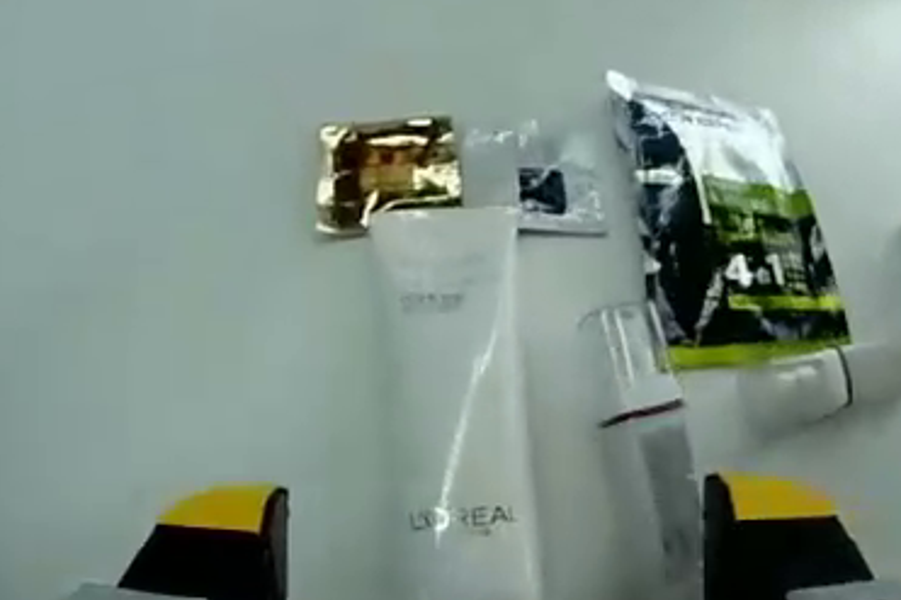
open gripper how much for the small wrapper in metres?
Answer: 0.064 metres wide.
For this image, determine the depth of the white revitalift tube located at [445, 261]. Report lengths in metres.
Answer: Roughly 0.203 metres from the viewpoint.
Give me the depth of the small wrapper. Report lengths in metres.
Answer: It's about 0.231 metres away.
